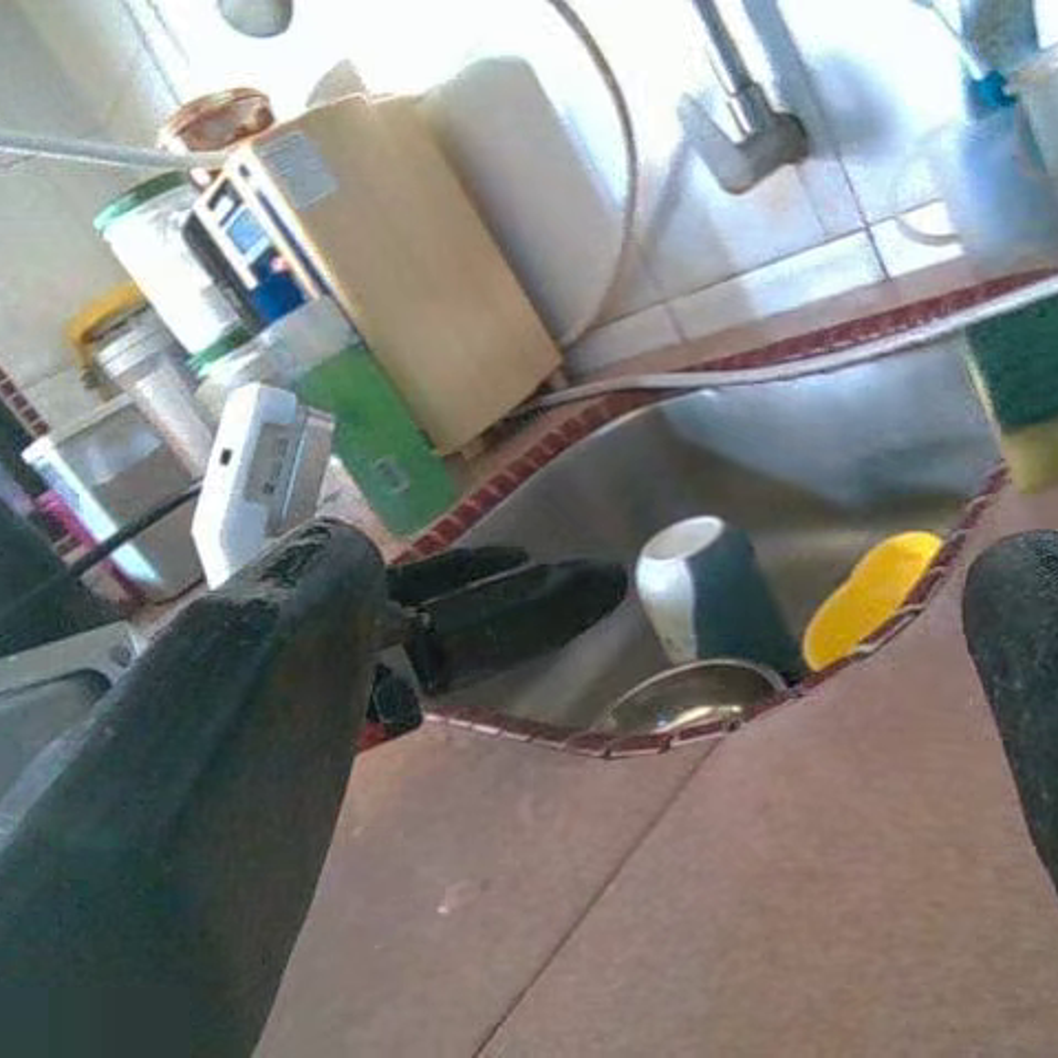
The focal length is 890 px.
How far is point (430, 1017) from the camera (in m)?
0.218
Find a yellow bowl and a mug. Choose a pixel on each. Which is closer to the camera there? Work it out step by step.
Yellow bowl: pixel (889, 571), depth ≈ 47.6 cm
Mug: pixel (704, 589), depth ≈ 52.6 cm
Compare the depths: 47.6 < 52.6
Closer: yellow bowl
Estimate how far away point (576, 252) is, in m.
0.746
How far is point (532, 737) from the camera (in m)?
0.308
